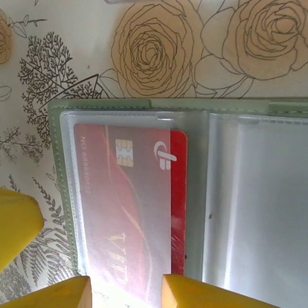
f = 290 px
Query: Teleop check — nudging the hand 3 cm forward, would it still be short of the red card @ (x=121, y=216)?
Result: yes
